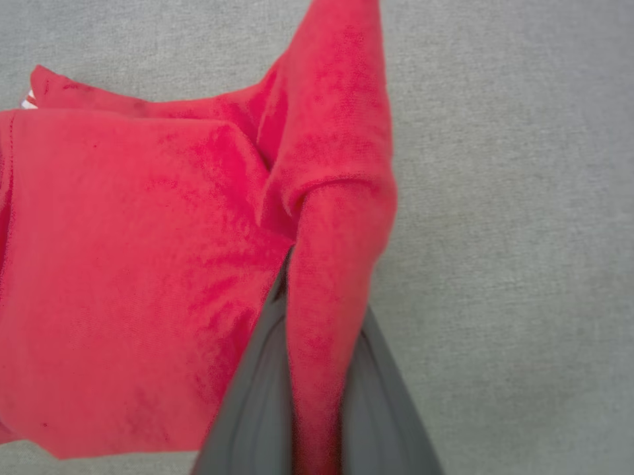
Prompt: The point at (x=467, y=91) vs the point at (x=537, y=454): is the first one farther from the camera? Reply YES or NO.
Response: YES

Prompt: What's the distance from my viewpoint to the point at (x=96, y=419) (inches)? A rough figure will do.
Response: about 6 inches

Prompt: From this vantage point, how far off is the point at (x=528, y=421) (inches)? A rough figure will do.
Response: about 6 inches

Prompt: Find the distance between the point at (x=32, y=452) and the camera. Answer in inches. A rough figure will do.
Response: about 6 inches

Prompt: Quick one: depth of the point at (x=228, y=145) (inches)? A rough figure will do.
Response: about 6 inches

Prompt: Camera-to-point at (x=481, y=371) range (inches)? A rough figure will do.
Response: about 6 inches

